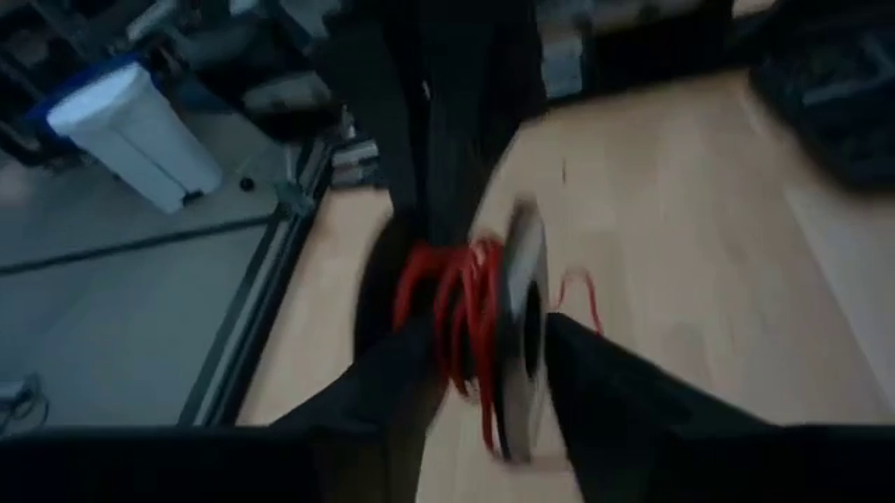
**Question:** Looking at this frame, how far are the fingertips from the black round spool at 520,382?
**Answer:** 0.014 metres

